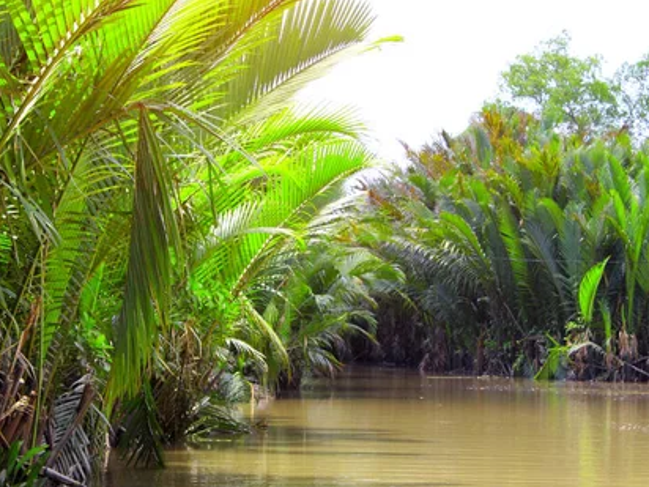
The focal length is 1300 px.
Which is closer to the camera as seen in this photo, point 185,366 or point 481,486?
point 481,486

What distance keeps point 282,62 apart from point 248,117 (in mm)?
417

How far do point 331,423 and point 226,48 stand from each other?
8.18 meters

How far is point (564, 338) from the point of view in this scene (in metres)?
24.7

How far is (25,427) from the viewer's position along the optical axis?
22.1 ft

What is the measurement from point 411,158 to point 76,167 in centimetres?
2917

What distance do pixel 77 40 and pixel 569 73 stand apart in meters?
54.9

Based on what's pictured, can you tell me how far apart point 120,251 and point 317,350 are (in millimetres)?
12973

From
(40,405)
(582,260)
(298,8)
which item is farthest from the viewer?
(582,260)

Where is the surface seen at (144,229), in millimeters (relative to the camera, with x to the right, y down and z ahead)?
(-673, -53, 4812)

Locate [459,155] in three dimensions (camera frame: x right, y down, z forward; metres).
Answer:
(3.30, -2.16, 31.90)

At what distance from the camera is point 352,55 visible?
752 cm

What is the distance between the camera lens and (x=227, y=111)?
8.11 m

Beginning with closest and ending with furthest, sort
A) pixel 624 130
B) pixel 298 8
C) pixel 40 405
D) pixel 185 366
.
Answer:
pixel 40 405 < pixel 298 8 < pixel 185 366 < pixel 624 130

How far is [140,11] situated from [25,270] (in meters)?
1.70

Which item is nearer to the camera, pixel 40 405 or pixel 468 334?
pixel 40 405

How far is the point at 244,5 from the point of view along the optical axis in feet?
18.7

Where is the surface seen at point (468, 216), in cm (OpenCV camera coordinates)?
(293, -55, 2655)

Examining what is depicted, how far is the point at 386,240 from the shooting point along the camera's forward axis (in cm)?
2765

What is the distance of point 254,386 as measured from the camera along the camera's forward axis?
1649cm

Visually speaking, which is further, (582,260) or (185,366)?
(582,260)

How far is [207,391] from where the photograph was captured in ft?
37.3

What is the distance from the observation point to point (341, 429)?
13051 mm
